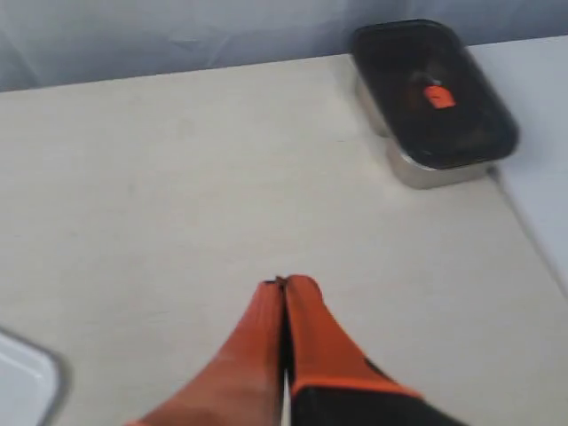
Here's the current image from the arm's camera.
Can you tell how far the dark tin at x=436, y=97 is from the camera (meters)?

Depth: 0.564 metres.

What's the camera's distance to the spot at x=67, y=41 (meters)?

Roughly 0.619 metres from the viewpoint.

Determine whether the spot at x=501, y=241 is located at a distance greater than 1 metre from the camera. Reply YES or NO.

NO.

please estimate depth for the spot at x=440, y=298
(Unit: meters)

Depth: 0.482 metres.

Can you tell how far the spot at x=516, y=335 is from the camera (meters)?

The spot at x=516, y=335 sits about 0.466 metres away.

